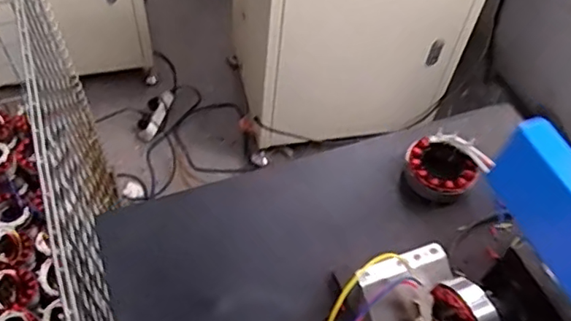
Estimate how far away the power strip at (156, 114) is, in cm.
173.9
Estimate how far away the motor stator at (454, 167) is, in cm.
69.3
